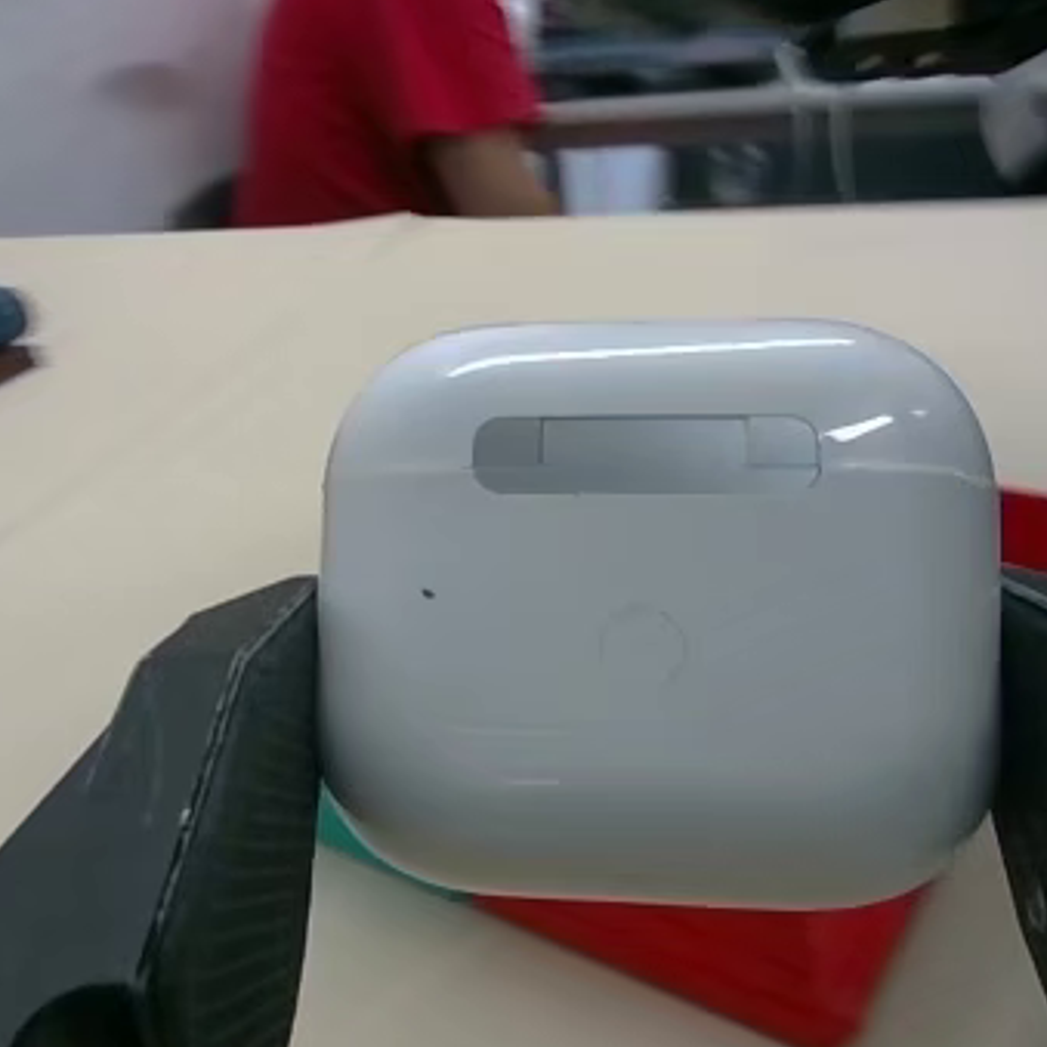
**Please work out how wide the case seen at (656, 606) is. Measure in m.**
I'd say 0.050 metres.

